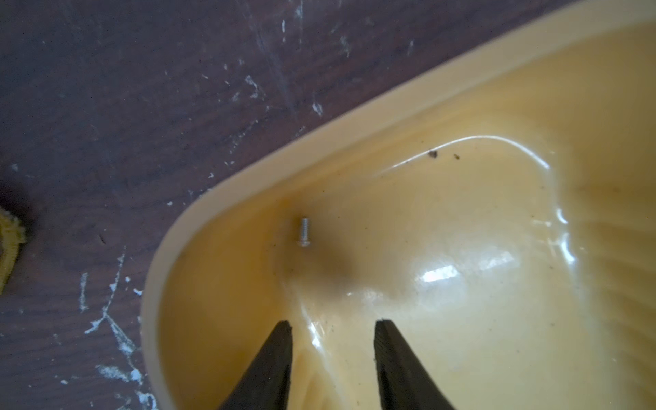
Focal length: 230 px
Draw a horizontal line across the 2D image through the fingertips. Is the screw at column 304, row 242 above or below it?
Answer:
Above
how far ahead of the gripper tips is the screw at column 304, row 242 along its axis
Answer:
3.6 centimetres
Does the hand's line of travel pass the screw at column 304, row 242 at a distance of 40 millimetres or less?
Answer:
Yes
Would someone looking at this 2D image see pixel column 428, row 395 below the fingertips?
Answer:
Yes
